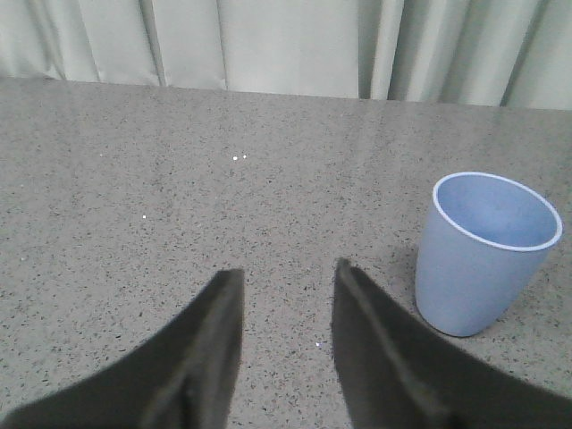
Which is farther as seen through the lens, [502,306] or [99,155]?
[99,155]

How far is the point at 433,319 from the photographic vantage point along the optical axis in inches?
12.83

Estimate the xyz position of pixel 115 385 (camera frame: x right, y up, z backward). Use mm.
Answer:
(-26, -29, -67)

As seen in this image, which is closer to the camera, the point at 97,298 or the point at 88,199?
the point at 97,298

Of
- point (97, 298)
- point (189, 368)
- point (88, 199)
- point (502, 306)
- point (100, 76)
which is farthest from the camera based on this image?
point (100, 76)

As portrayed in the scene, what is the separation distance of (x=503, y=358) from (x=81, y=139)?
0.477m

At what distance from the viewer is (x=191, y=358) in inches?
2.92

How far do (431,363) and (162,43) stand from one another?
60.3 cm

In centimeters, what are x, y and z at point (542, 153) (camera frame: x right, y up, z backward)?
(31.9, 5.2, -55.1)

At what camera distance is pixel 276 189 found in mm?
461

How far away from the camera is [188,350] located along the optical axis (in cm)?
7.6

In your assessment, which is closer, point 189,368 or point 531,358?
point 189,368

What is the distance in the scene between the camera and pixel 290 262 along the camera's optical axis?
0.379 metres

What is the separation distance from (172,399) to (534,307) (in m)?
0.367

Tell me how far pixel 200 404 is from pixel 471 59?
678mm

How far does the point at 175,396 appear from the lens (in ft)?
0.215

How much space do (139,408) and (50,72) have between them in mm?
691

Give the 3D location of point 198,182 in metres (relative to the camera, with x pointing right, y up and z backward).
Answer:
(-0.093, 0.013, -0.462)

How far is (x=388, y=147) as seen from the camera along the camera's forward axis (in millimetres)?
542

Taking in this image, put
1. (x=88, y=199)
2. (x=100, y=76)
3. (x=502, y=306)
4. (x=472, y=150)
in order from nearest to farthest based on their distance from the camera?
(x=502, y=306)
(x=88, y=199)
(x=472, y=150)
(x=100, y=76)

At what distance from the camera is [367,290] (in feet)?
0.327

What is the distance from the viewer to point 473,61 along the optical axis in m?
0.644

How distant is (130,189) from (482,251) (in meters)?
0.333
